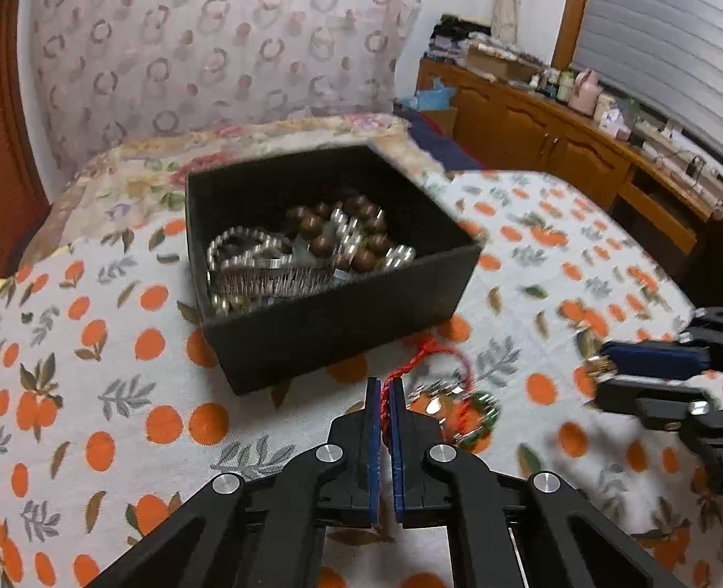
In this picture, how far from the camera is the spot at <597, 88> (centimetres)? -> 106.9
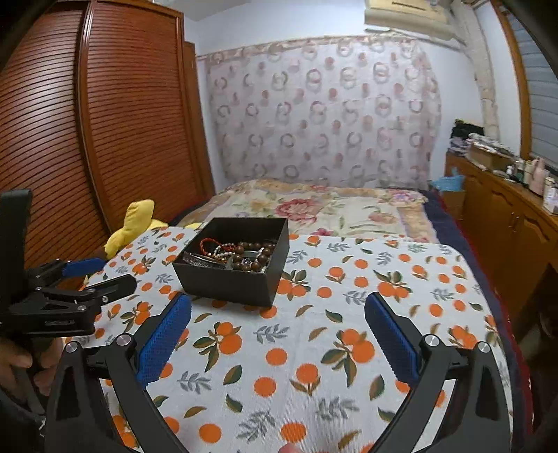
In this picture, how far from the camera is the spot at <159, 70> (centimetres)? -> 78.1
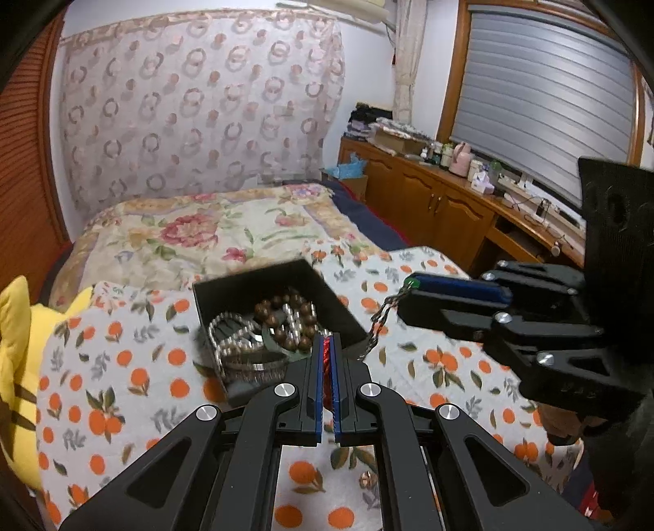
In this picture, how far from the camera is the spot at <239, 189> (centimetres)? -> 191.0
